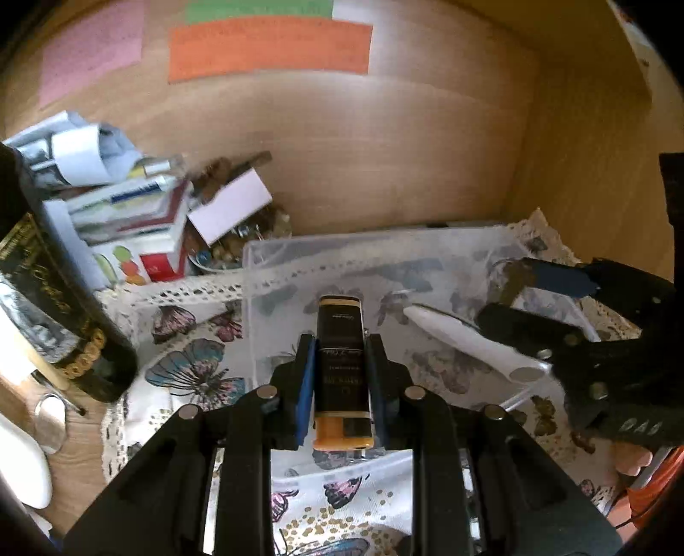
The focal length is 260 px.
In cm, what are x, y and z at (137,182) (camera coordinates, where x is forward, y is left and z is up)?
(13.8, 14.9, 6.8)

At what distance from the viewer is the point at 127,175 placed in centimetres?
15.0

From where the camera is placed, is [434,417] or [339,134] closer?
[434,417]

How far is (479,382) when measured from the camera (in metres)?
0.19

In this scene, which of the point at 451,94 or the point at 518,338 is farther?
the point at 451,94

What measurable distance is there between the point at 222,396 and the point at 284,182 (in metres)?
0.23

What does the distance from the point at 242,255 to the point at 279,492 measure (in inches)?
7.36

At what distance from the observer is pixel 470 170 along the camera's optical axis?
0.35 metres

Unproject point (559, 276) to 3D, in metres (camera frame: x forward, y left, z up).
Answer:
(0.122, -0.135, 0.000)

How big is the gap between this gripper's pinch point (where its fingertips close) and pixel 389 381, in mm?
51

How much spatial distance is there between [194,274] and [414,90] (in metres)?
0.31

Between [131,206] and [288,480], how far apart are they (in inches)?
8.15

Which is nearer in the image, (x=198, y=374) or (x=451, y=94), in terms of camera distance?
(x=198, y=374)

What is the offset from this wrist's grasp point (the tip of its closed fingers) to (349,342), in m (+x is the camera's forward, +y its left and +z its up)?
(-0.019, -0.003, 0.006)

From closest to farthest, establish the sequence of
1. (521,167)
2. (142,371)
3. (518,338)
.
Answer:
1. (518,338)
2. (142,371)
3. (521,167)

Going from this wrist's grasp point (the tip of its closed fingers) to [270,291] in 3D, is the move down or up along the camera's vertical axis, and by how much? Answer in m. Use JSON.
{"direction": "up", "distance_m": 0.021}

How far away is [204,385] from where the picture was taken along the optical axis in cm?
16.2

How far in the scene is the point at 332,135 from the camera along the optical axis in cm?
26.0

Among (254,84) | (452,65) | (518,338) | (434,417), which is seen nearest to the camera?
(434,417)

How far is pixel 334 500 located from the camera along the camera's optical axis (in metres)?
0.12

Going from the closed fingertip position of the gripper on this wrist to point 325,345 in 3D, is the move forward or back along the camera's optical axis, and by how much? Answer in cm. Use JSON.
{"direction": "back", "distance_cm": 2.0}

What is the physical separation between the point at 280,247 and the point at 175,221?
8.9cm

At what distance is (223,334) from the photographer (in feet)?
0.65

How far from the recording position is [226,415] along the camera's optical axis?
70mm

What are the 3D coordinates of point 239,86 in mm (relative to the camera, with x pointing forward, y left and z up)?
(190, 99, 183)

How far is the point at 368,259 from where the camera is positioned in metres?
0.29

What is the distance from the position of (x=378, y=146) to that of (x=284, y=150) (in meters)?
0.11
